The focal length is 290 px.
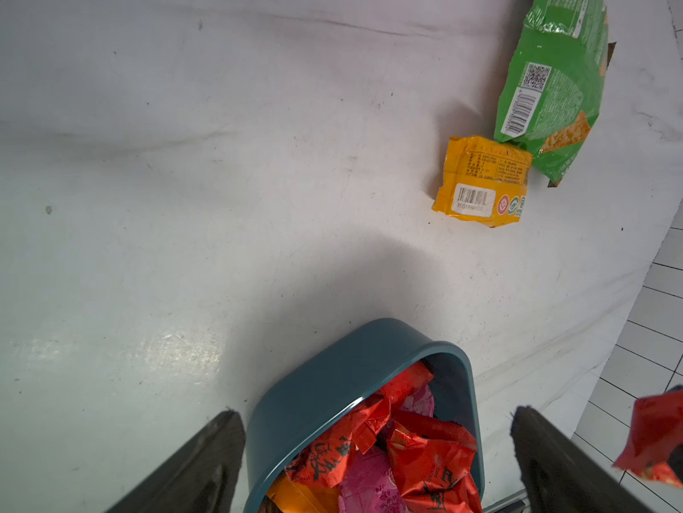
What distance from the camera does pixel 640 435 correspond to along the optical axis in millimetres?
155

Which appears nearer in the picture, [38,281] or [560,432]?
[560,432]

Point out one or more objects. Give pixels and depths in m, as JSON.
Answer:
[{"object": "green snack packet", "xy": [553, 88], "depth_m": 0.194}, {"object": "yellow sachet", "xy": [481, 182], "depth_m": 0.199}, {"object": "storage box", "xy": [322, 381], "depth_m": 0.181}]

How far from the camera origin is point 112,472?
0.564ft

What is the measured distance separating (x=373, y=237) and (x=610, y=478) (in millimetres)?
163

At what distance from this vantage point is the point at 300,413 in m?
0.166

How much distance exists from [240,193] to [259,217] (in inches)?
0.63

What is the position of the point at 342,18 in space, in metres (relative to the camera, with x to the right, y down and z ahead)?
(0.001, -0.123, 0.158)

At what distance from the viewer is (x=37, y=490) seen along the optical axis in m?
0.158

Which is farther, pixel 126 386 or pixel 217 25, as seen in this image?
pixel 126 386

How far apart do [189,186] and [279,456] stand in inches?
5.28

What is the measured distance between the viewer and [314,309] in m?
0.202

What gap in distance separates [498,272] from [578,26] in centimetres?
19.7

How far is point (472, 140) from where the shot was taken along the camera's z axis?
0.624 ft

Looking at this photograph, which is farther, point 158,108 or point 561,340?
point 561,340

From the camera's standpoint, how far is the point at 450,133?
21.4cm

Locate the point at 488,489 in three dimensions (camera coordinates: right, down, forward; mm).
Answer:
(241, 357, 453)

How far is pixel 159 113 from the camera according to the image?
0.135m
